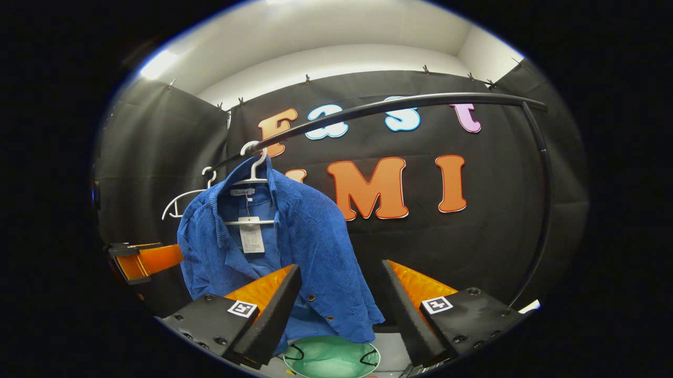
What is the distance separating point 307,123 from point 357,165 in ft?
1.823

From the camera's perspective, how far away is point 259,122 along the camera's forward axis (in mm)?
846

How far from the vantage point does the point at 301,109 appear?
0.843m

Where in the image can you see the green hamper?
(331, 359)

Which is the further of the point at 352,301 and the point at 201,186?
the point at 201,186

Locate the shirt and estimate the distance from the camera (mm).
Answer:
[294, 247], 334 mm

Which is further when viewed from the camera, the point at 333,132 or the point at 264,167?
the point at 333,132

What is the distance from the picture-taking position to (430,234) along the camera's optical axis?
723 millimetres

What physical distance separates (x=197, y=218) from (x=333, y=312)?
437 mm

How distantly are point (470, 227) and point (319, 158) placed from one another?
88.5cm

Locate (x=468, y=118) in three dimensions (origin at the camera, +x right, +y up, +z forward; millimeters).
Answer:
(750, 486, 658)

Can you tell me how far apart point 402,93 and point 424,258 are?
1.038m

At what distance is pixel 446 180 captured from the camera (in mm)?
706

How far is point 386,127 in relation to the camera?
2.534ft

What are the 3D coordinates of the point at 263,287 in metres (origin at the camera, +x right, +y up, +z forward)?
(-0.054, -0.078, 0.096)

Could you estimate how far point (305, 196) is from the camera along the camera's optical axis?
1.172ft

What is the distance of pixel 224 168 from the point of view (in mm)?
904

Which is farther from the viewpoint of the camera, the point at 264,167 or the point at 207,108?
the point at 207,108

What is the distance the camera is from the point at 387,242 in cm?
76.7

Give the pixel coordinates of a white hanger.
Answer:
(253, 168)
